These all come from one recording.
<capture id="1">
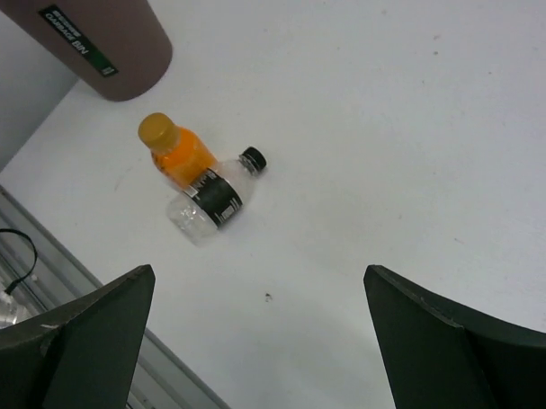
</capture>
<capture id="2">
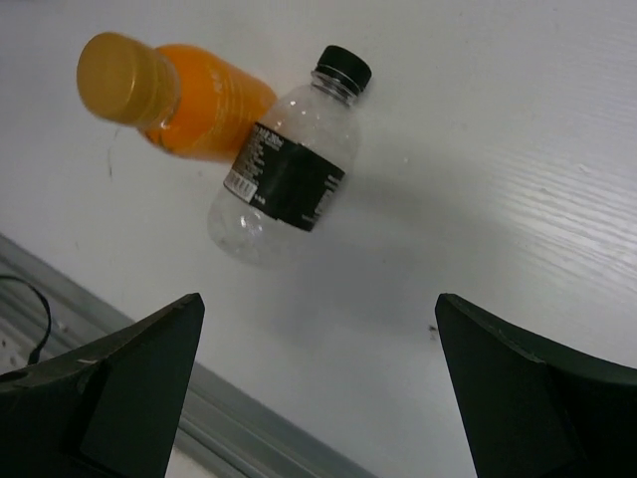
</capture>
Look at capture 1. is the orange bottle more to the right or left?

left

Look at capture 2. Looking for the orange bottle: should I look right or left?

left

